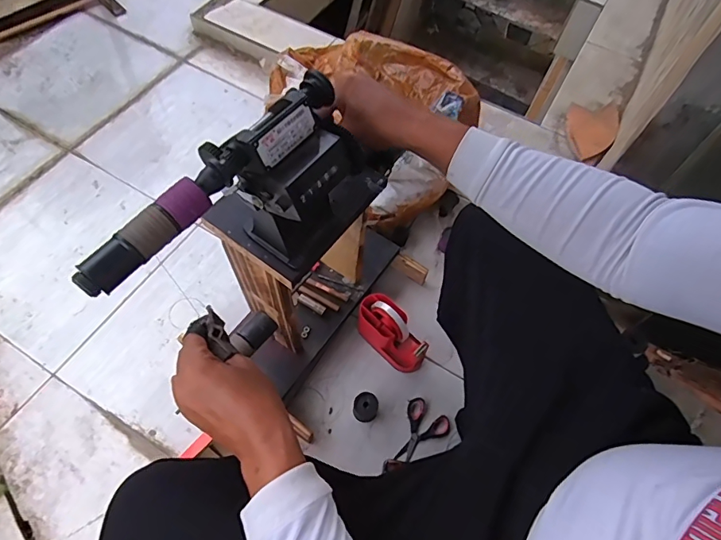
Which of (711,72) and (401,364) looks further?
(401,364)

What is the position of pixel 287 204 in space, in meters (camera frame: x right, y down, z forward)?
(-0.068, -0.061, 0.422)

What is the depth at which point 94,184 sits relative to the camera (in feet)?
3.463

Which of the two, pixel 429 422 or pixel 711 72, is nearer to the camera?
pixel 711 72

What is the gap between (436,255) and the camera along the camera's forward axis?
99.0 cm

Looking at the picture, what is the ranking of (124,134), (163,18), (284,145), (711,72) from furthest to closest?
(163,18) > (124,134) > (711,72) > (284,145)

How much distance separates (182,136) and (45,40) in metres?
0.560

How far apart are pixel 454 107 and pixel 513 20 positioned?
160.2cm

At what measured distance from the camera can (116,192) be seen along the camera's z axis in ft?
3.439

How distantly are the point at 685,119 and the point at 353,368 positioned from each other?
0.678 meters

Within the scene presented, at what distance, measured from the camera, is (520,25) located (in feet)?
7.153

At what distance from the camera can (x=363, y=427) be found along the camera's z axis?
0.821 meters

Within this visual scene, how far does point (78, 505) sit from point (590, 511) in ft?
2.510

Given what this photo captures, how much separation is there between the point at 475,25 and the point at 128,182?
6.362ft

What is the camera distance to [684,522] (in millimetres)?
314

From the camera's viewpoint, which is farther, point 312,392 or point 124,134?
point 124,134

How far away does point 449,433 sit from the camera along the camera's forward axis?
2.716ft

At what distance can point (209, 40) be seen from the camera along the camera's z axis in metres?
1.315

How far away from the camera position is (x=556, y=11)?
2131 mm

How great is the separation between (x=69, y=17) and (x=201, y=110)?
56.2cm

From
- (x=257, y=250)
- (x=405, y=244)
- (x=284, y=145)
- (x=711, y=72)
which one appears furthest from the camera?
(x=405, y=244)

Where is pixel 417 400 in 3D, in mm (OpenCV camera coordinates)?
(106, 243, 846)

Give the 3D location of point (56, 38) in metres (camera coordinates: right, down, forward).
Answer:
(-0.859, -0.655, 1.286)
